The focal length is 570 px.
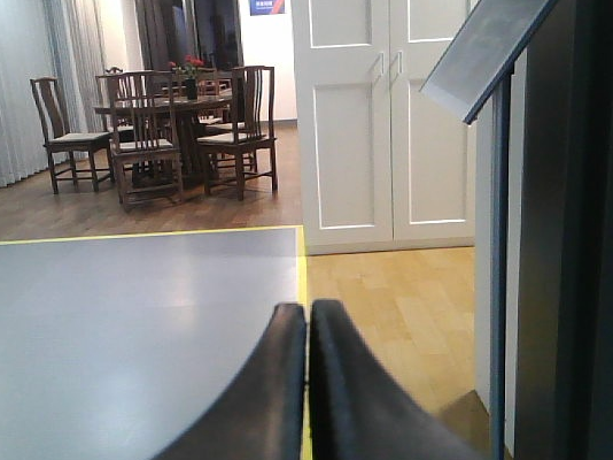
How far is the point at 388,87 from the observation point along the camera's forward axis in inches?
98.68

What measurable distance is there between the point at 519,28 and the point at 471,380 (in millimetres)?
1329

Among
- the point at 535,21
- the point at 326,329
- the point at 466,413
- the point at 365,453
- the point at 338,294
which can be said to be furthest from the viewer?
the point at 338,294

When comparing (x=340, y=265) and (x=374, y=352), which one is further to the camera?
(x=340, y=265)

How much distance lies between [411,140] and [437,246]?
529 millimetres

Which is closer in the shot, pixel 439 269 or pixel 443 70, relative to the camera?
pixel 443 70

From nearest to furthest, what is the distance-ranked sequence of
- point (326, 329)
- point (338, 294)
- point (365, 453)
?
point (365, 453) → point (326, 329) → point (338, 294)

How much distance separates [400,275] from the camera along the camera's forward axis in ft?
8.07

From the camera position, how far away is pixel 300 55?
2.47 meters

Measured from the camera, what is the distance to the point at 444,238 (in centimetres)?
272.1

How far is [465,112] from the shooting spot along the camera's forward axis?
2.122ft

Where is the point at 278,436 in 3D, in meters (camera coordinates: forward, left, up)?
(0.072, 0.004, -0.025)

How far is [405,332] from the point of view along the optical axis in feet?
6.58

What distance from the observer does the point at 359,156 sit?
8.550ft

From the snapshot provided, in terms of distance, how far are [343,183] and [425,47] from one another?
69.9cm

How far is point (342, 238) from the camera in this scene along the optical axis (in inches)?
107.00

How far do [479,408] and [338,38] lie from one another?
1.60 meters

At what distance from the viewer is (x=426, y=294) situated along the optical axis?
2.26 metres

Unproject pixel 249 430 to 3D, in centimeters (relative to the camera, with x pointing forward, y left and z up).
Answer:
(7.3, 0.7, -2.5)

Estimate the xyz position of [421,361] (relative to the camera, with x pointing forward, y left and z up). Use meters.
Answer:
(1.840, -0.366, -0.419)

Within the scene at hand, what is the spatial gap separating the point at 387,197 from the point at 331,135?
394mm

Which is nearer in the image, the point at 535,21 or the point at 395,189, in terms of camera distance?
the point at 535,21

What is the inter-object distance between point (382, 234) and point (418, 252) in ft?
0.61
